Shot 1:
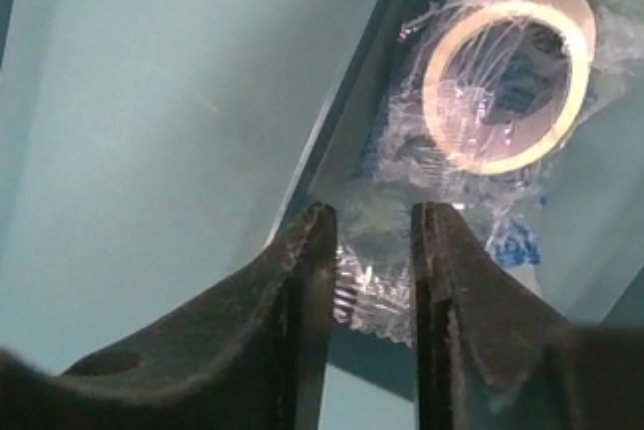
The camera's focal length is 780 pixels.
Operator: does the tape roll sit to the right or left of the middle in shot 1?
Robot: right
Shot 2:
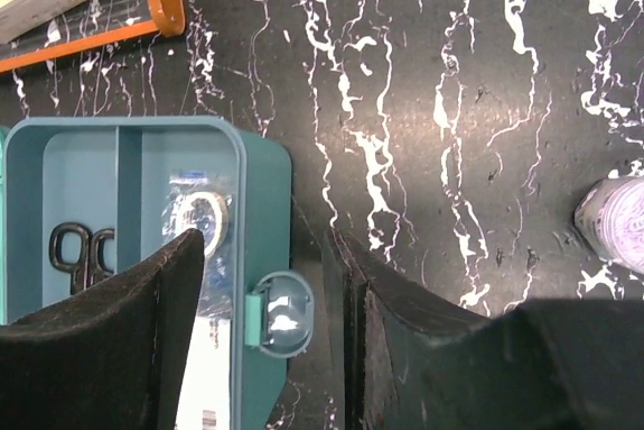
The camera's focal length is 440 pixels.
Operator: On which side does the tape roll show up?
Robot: left
